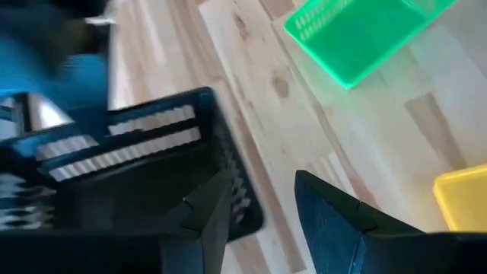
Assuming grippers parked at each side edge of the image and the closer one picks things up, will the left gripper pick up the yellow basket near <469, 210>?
no
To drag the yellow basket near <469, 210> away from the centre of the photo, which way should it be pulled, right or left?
right
